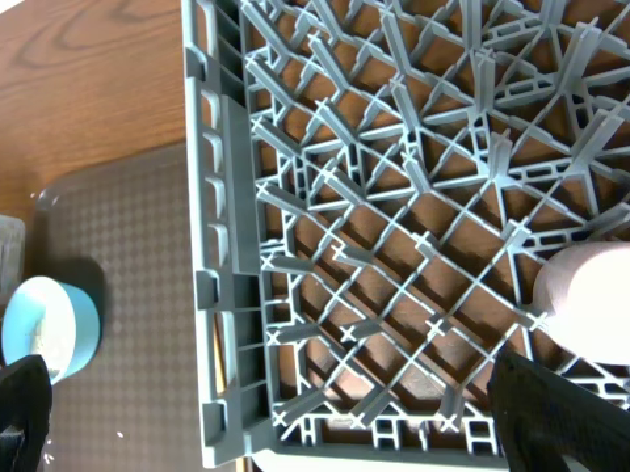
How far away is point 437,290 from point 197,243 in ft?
0.620

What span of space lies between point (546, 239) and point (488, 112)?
103 millimetres

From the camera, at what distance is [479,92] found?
1.007 ft

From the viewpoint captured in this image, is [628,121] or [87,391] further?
[87,391]

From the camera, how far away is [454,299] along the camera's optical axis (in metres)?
0.337

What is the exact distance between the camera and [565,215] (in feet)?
1.026

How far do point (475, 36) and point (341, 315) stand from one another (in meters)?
0.240

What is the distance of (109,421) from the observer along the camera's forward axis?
0.439 m

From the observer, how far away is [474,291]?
330mm

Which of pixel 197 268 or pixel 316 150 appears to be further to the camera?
pixel 316 150

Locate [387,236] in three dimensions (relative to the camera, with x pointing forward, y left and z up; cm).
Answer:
(35.4, -5.8, -0.1)

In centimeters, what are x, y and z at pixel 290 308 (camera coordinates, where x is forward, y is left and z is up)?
(37.6, 2.2, -6.4)

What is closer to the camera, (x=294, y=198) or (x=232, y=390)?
(x=232, y=390)

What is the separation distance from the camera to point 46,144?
1.769 ft

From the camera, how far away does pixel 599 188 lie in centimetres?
31.0

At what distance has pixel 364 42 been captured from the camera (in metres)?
0.375

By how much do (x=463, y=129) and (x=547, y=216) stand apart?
0.088 meters
